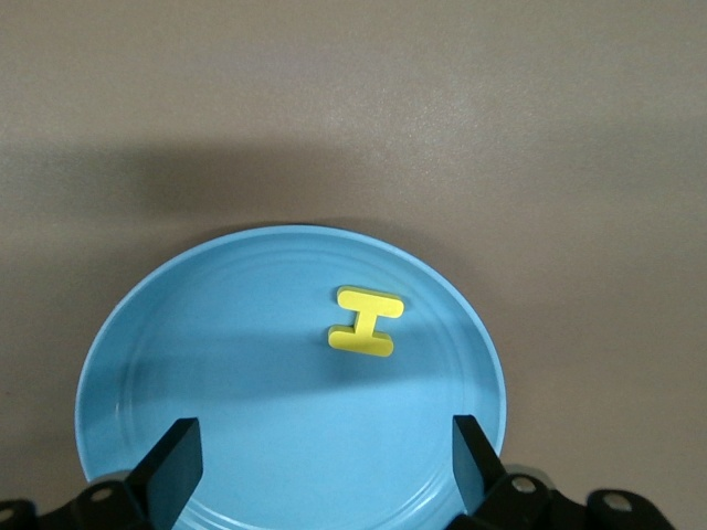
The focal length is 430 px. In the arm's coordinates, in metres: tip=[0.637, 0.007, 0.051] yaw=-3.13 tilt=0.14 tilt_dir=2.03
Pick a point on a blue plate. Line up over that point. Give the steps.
Blue plate: pixel (327, 438)
Going straight down, the gripper lands at: (326, 364)
Error right in the image ~ 0.000 m
Error up in the image ~ -0.042 m
Image right, in the arm's axes = (cos(yaw), sin(yaw)) = (cos(-3.13), sin(-3.13)) = (-1.000, -0.012)
Image up, in the arm's axes = (-sin(yaw), cos(yaw)) = (0.012, -1.000)
Move = error right * image right + error up * image up = 0.000 * (-1.000, -0.012) + (-0.042) * (0.012, -1.000) = (-0.001, 0.042) m
New position = tip + move = (0.637, 0.007) + (-0.001, 0.042) = (0.636, 0.049) m
Length of the move = sqrt((-0.001)**2 + 0.042**2) = 0.042 m
Lined up already (within 0.02 m)? 0.042 >= 0.02, so no
